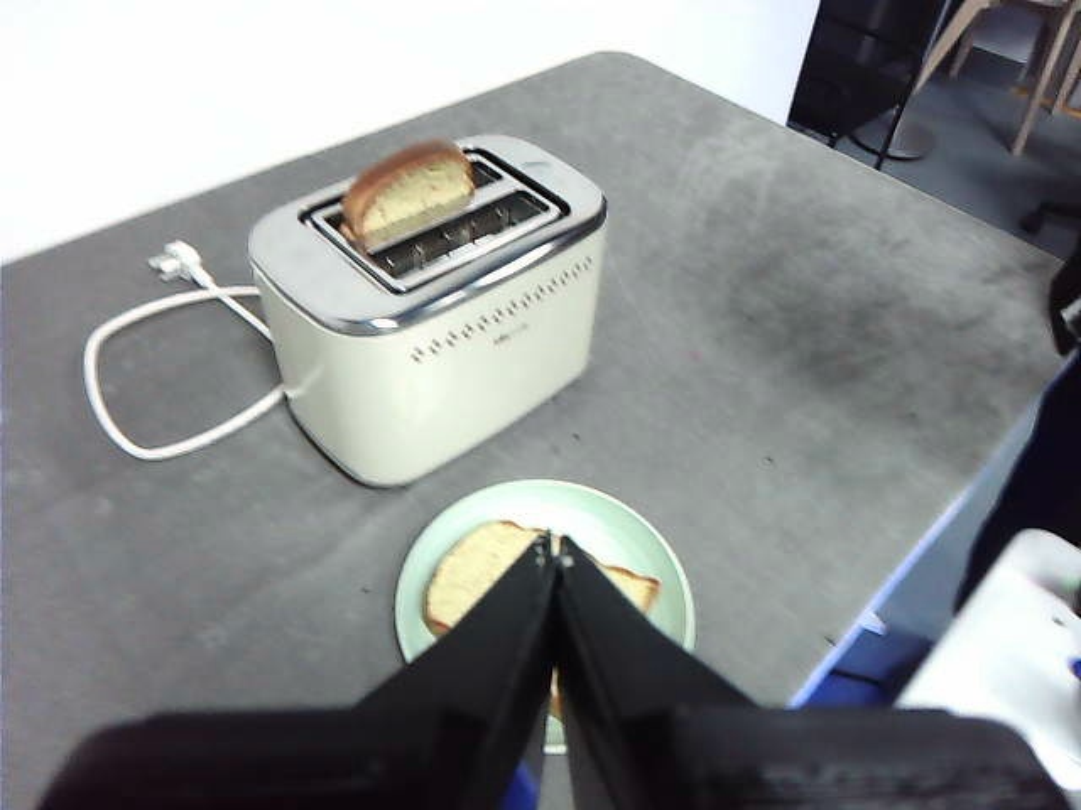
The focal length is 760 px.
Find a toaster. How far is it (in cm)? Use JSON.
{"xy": [418, 341], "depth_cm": 48.9}
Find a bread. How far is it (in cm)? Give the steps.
Location: (423, 184)
Edge pixels: (343, 221), (468, 162)
Span in pixels = √((468 - 343)² + (221 - 162)²) = 138 px
Physical span ≈ 9.8 cm
Distance from the camera = focal length · physical span / span in pixels = 760 · 9.8 / 138 = 54.0 cm
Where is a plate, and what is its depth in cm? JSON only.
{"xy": [602, 523], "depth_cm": 58.3}
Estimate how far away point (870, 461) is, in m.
0.65
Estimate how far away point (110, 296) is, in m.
0.73
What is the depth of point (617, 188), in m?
0.91
